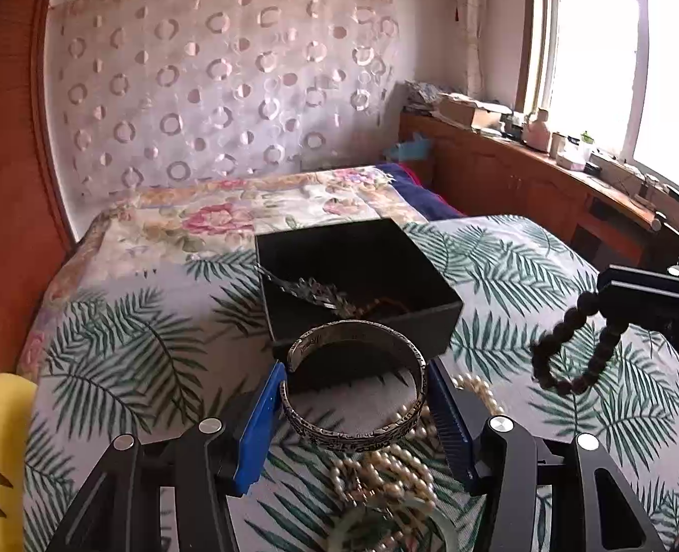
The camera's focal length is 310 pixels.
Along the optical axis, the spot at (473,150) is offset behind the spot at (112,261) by 0.77 metres.
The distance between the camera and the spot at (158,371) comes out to 0.21 metres.
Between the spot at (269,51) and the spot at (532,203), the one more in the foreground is the spot at (532,203).
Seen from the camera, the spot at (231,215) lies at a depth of 1.06 metres.
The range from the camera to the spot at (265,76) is 1.62 metres.
